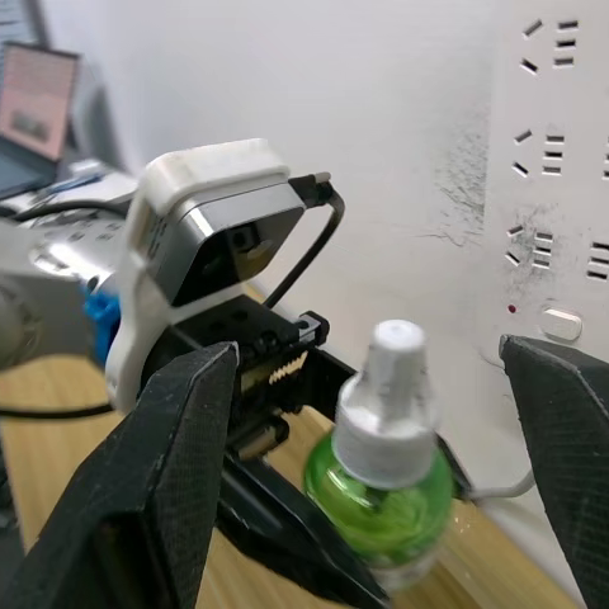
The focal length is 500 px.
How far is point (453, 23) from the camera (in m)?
0.262
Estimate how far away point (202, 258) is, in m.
0.136
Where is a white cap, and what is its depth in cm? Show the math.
Location: (383, 440)
Endpoints: (339, 399), (436, 409)
Size in pixels = √((436 − 339)² + (409 − 399)²) = 98 px
Real size ≈ 2.5 cm
Depth = focal length × real size / size in pixels = 500 × 2.5 / 98 = 12.8 cm
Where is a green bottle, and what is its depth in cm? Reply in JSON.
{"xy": [377, 475], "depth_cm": 12.8}
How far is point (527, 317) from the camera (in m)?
0.234
